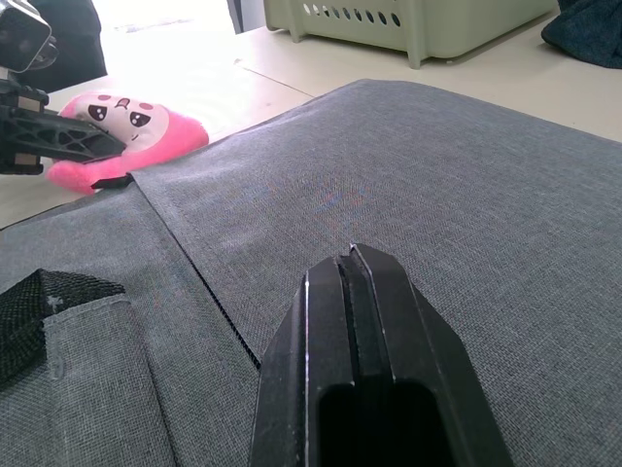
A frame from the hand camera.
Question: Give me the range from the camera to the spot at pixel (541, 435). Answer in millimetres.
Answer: ~73 millimetres

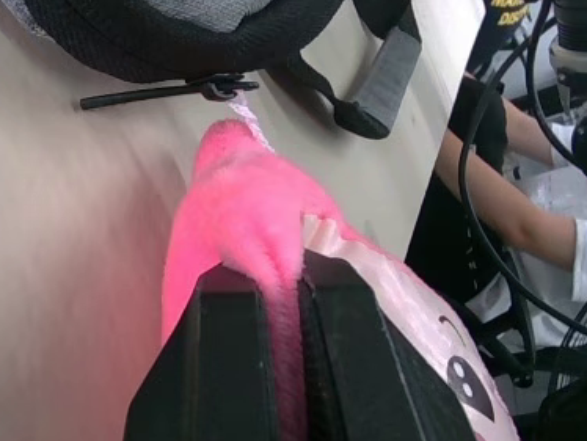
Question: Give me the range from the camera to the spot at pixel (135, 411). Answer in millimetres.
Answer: ~63 millimetres

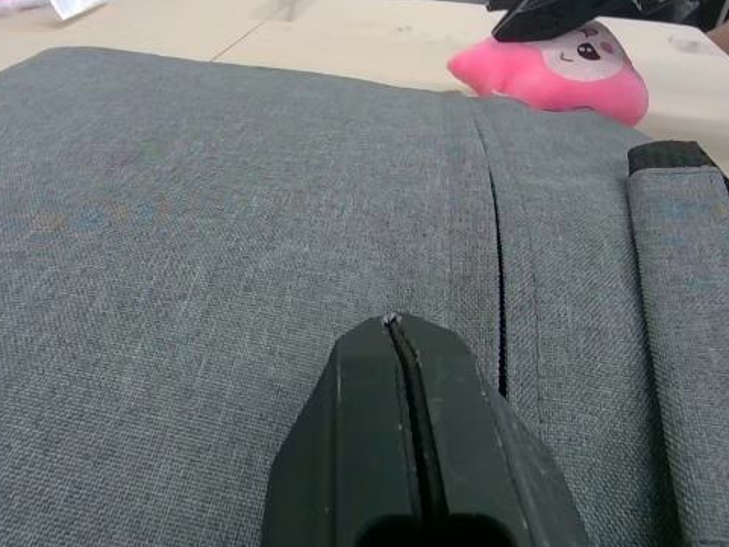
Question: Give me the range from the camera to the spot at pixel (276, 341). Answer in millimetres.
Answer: ~108 millimetres

